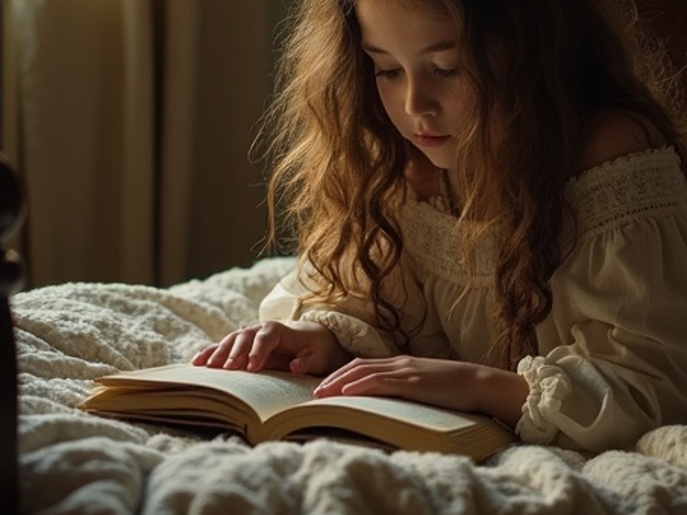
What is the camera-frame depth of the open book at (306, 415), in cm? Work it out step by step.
Edge pixels: (93, 391), (512, 435)
True size parallel to the image plane ≈ 37.9 cm
Size in the image = √((512 - 93)² + (435 - 391)²) = 421 px
Focal length ≈ 1410 px
Distance from the camera = focal length · true size / size in the image = 1410 · 37.9 / 421 = 126.9 cm
